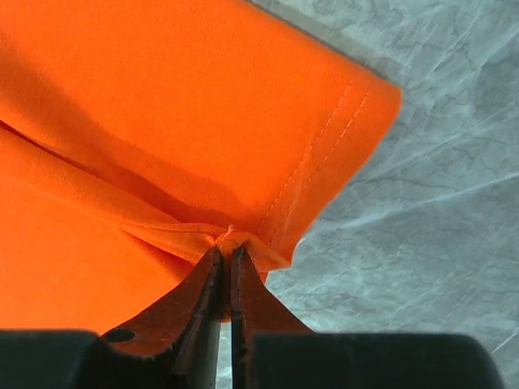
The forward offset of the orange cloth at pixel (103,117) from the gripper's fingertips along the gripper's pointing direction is 4.0 centimetres.
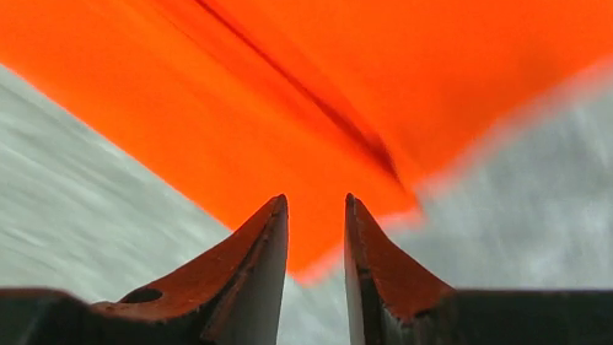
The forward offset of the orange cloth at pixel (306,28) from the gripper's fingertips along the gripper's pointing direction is 9.4 centimetres.
